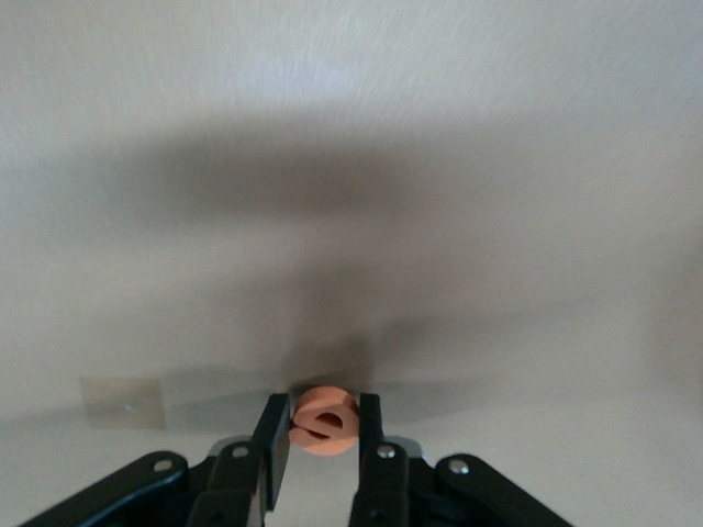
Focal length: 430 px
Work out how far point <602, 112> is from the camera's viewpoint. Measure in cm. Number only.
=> 13.2
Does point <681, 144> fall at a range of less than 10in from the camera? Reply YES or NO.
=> YES
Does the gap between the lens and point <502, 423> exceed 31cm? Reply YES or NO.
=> NO
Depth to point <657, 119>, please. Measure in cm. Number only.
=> 13.3
